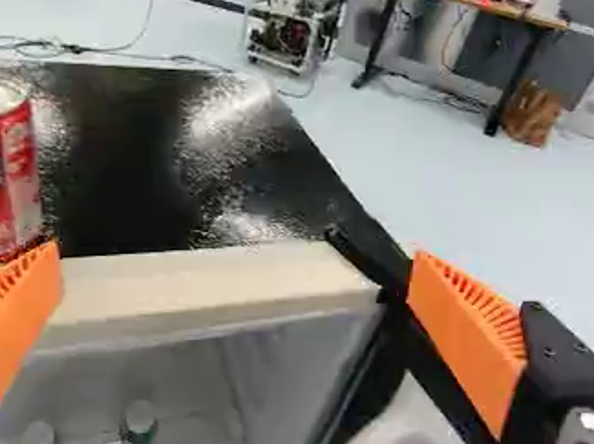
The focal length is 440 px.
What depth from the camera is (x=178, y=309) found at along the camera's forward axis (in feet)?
0.88

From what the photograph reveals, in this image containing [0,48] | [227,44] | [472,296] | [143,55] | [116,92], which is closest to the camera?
[472,296]

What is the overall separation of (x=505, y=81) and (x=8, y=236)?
343.6 cm

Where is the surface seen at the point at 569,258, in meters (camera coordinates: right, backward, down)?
(1.103, -1.986, 0.138)

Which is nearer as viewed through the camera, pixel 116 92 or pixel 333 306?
pixel 333 306

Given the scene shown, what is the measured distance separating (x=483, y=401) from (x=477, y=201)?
2.18m

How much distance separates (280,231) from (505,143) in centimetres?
283.6

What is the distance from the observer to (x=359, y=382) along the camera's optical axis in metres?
0.38

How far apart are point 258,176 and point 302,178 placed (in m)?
0.04

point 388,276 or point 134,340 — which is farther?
point 388,276

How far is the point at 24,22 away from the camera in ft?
8.43

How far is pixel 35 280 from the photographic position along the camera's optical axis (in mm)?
150

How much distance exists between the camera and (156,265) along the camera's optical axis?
0.941 feet

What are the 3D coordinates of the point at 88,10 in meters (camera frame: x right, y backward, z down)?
(-1.609, -3.048, -1.631)

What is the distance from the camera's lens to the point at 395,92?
313.0 centimetres

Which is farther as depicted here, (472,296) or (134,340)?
(134,340)

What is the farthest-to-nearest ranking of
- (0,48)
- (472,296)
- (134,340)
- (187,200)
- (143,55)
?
(143,55), (0,48), (187,200), (134,340), (472,296)

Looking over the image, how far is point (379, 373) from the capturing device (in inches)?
13.99

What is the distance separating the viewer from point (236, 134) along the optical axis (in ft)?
1.49

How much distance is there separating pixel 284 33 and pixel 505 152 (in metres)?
1.53

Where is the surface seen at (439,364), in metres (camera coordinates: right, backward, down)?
(0.087, -0.304, 0.088)

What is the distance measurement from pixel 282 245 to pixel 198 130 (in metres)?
0.18

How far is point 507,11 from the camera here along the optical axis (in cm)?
257.2
